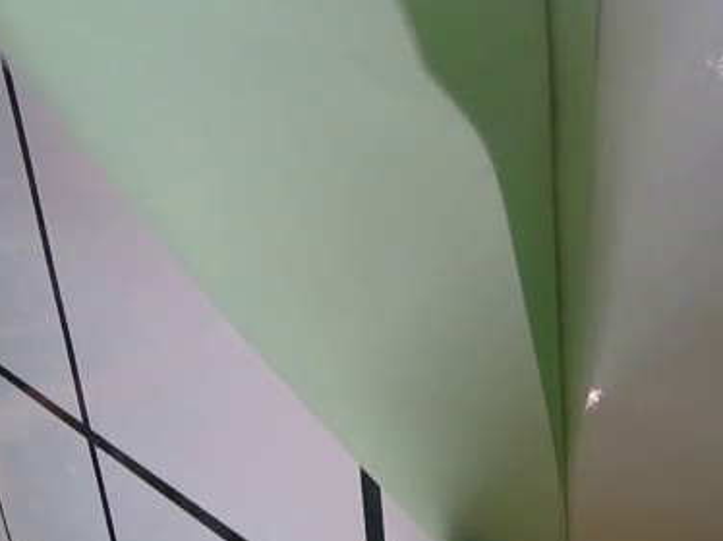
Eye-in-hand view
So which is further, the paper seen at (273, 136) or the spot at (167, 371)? spot at (167, 371)
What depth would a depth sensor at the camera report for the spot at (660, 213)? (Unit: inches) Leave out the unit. 2.4
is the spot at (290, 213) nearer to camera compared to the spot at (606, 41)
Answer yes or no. No.
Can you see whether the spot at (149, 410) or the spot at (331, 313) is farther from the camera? spot at (149, 410)
